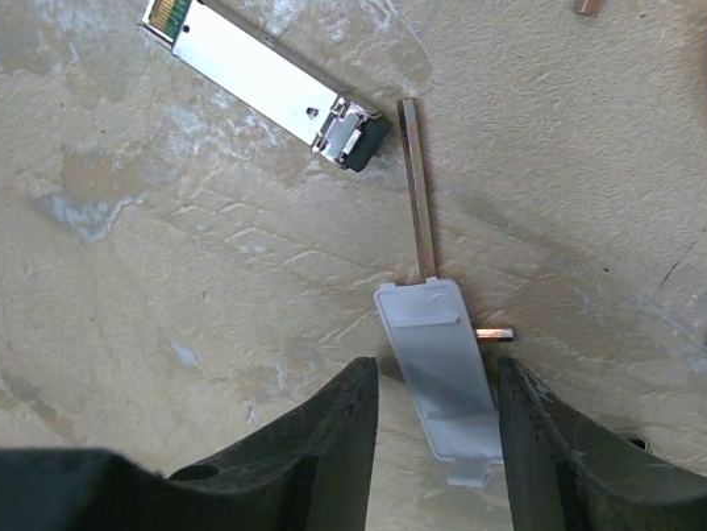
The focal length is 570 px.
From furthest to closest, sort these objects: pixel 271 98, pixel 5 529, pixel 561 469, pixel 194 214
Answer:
pixel 194 214 > pixel 271 98 > pixel 561 469 > pixel 5 529

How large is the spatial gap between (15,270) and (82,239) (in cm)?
2.6

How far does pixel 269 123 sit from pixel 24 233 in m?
0.08

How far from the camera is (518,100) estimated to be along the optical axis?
121mm

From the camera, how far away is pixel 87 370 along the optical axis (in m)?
0.19

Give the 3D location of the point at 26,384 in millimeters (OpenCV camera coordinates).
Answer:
(-101, 37, 197)

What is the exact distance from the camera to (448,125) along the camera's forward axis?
0.13 meters

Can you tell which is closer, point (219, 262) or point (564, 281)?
point (564, 281)

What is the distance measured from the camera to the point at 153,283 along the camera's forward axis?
6.61 inches

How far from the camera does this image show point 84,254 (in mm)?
170

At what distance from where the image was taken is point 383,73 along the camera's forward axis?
12.8 cm

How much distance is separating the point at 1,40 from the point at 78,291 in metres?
0.07

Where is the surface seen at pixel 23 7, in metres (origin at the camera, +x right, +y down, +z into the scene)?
(-0.076, -0.060, 0.147)

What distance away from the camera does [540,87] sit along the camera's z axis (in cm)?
11.9

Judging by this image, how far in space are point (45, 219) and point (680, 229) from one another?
16.4 centimetres

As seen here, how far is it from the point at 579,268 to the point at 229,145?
90 millimetres

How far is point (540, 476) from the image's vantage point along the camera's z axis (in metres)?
0.08

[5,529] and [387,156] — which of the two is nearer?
[5,529]

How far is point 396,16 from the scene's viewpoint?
123 millimetres

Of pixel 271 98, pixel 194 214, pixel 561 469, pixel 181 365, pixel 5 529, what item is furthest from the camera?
pixel 181 365

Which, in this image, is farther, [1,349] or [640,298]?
[1,349]

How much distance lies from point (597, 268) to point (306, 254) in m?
0.07

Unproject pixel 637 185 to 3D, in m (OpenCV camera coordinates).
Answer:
(0.064, -0.018, 0.120)
